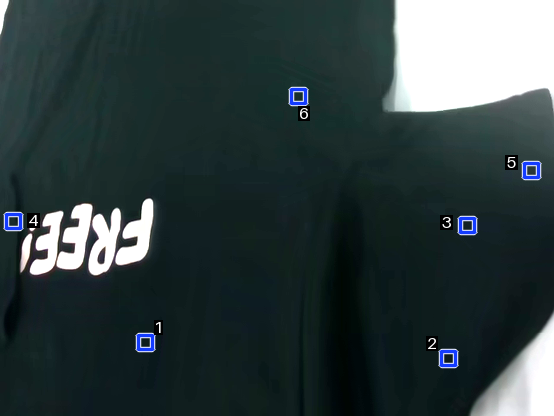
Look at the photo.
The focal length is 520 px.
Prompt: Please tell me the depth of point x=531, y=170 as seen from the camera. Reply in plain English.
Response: 0.236 m, roughly.

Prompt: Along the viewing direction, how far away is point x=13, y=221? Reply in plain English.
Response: Close to 0.489 m.

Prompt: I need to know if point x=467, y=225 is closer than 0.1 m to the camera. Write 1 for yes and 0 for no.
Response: 0

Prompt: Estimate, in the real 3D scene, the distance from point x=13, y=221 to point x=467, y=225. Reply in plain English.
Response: About 0.414 m, straight-line.

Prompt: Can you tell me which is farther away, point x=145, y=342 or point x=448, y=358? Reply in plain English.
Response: My answer is point x=145, y=342.

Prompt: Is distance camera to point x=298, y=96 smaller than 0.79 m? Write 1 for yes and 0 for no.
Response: 1

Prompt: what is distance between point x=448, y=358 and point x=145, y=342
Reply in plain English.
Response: They're about 0.198 m apart.

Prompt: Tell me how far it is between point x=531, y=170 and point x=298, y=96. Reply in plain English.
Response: 0.148 m

